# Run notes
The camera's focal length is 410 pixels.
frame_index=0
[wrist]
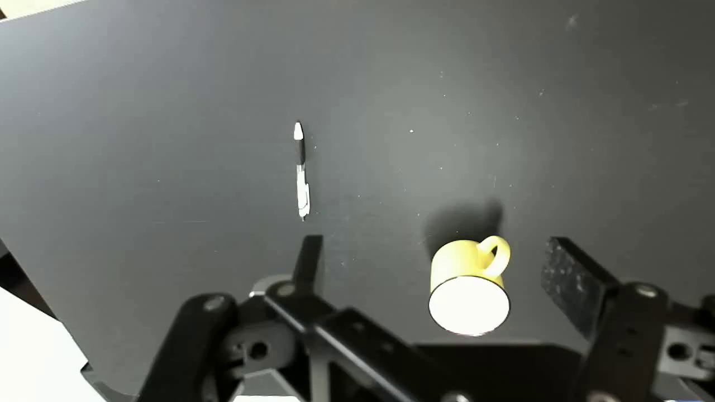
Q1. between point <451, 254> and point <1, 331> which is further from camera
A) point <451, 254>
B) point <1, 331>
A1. B

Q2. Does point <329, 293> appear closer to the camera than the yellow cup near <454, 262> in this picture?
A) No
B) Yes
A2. A

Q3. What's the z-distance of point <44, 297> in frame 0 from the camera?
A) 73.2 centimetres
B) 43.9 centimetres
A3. A

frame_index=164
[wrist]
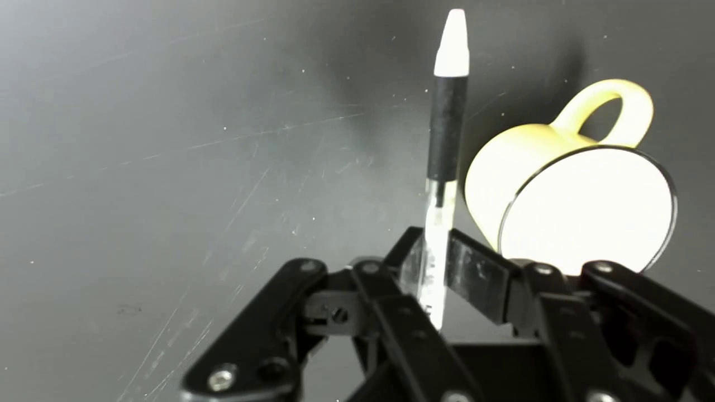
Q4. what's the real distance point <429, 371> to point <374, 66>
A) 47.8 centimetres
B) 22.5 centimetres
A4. B

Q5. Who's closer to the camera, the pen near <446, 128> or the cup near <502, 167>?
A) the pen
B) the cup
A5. A

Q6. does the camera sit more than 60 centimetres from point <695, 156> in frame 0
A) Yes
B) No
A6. B

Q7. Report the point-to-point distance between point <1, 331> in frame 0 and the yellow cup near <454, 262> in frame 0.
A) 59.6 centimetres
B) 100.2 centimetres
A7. B

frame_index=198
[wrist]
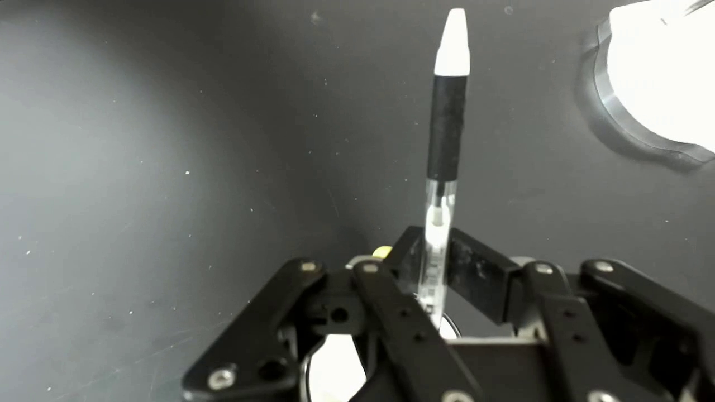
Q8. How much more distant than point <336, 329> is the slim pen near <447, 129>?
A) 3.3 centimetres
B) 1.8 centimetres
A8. A

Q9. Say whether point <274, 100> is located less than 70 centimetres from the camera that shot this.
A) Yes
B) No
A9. A

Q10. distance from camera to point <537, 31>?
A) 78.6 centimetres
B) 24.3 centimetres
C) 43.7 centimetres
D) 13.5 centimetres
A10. C

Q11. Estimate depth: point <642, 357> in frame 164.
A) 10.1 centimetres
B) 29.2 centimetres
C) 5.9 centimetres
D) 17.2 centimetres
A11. A

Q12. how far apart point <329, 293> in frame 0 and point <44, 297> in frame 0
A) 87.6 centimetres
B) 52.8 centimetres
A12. B

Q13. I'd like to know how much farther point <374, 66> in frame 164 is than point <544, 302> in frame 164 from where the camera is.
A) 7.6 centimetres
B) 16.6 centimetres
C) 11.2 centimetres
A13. B

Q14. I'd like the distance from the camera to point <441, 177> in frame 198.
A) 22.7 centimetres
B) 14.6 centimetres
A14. B

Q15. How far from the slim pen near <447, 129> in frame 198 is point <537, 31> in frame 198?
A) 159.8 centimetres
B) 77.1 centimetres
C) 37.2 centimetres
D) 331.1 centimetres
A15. C

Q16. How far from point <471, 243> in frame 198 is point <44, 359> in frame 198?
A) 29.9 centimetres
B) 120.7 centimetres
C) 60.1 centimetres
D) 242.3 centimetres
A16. A

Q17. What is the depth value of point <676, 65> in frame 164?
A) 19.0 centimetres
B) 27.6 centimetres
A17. B

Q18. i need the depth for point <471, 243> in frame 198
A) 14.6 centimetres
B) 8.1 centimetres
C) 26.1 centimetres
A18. A

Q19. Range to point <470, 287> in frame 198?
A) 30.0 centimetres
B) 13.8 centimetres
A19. B

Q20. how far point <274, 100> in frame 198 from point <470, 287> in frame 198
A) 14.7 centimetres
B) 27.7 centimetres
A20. B

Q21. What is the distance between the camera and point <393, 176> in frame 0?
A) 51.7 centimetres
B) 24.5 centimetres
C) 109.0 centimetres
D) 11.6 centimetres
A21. A

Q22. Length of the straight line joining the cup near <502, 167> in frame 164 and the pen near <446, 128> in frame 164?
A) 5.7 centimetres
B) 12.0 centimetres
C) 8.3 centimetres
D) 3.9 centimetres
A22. B

